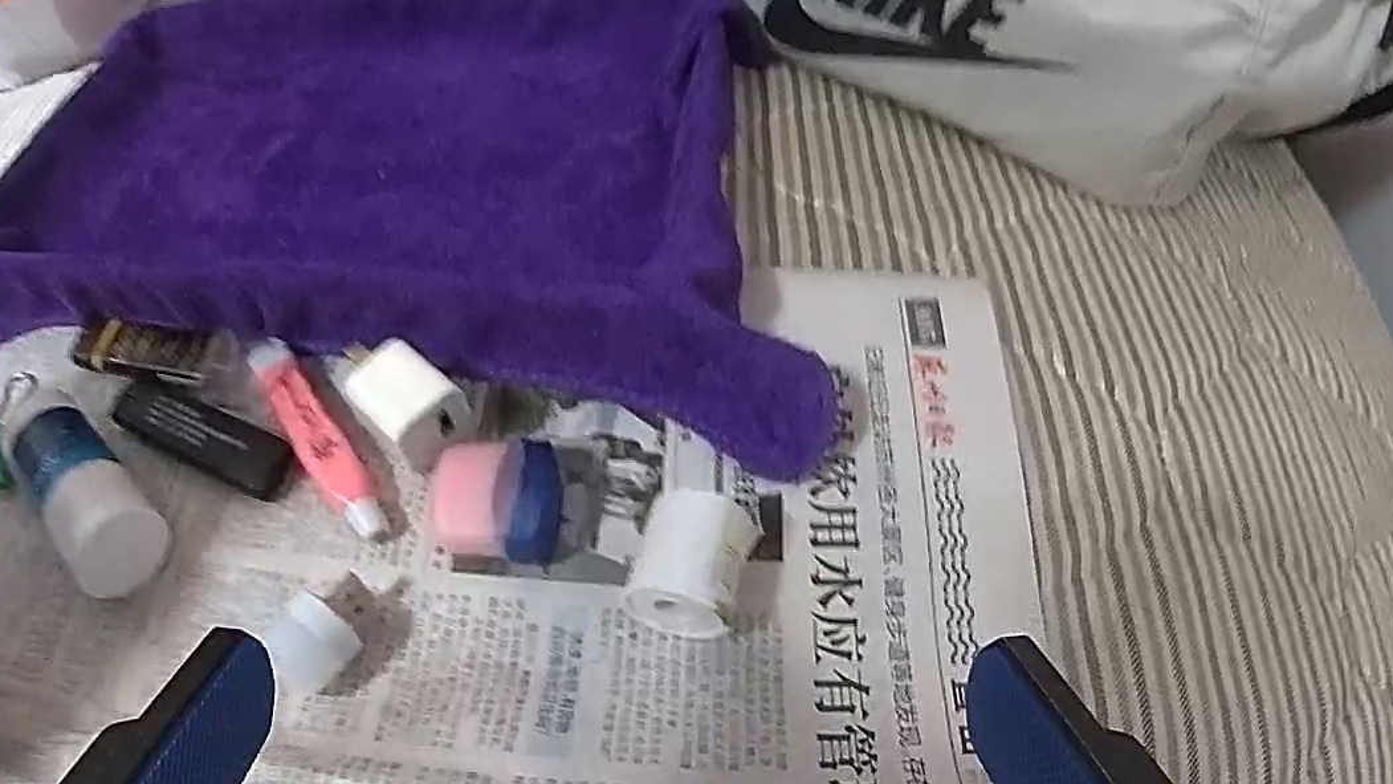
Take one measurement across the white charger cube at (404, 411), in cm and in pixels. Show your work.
Real size ≈ 2.6 cm
Edges: (380, 436), (443, 373)
Size in pixels = sqrt((443 - 380)^2 + (436 - 373)^2) = 89 px
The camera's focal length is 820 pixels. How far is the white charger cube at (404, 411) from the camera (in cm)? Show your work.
Depth = focal length * real size / size in pixels = 820 * 2.6 / 89 = 24.0 cm
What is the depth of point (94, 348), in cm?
27.0
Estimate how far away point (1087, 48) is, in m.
0.266
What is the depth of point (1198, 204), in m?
0.326
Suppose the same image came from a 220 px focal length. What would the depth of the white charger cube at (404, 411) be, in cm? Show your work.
Depth = focal length * real size / size in pixels = 220 * 2.6 / 89 = 6.4 cm
